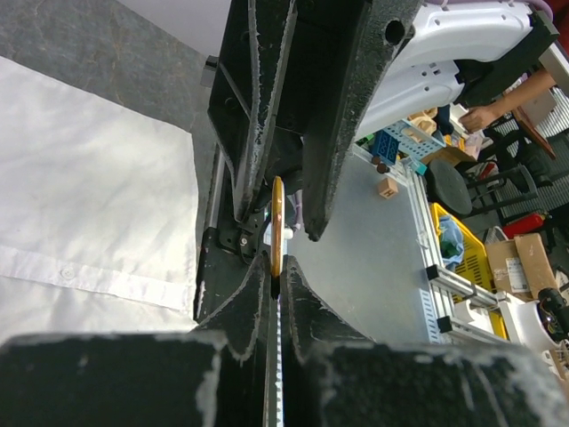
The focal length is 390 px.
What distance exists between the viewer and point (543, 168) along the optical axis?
3.333 metres

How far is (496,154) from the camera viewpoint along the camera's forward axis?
3.544 metres

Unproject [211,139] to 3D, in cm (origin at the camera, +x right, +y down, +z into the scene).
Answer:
(-11.1, -11.2, 58.1)

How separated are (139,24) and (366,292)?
0.568 m

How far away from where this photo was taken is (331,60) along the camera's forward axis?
169mm

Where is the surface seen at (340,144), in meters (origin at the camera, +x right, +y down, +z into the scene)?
(0.019, -0.024, 0.135)

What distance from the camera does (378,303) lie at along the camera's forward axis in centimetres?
65.2

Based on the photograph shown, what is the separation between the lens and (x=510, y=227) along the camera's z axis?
12.063 ft

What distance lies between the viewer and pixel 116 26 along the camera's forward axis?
56.5 centimetres

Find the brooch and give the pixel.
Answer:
[276, 217]

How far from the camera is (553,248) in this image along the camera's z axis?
4.135m

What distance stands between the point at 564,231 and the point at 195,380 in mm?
5193

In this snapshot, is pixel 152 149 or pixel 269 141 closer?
pixel 269 141

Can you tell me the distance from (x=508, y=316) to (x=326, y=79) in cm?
92.9

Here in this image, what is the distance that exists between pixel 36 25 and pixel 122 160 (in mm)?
208

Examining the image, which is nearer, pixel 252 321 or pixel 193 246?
pixel 252 321

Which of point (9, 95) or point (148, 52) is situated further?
point (148, 52)

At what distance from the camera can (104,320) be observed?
359mm
